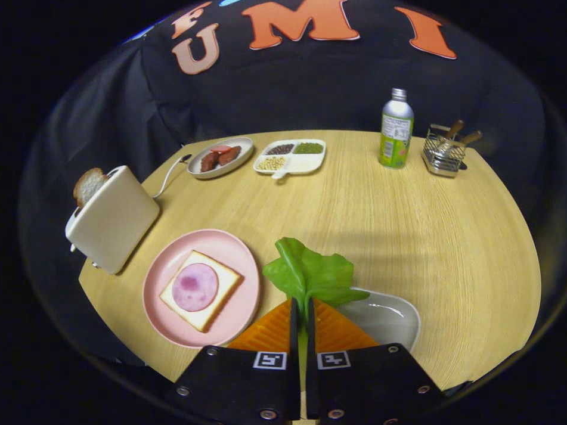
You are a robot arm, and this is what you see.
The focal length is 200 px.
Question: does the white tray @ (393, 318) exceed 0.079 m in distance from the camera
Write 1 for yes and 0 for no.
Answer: 1

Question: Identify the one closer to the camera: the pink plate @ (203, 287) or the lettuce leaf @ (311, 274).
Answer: lettuce leaf

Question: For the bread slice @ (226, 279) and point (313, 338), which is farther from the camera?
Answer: bread slice @ (226, 279)

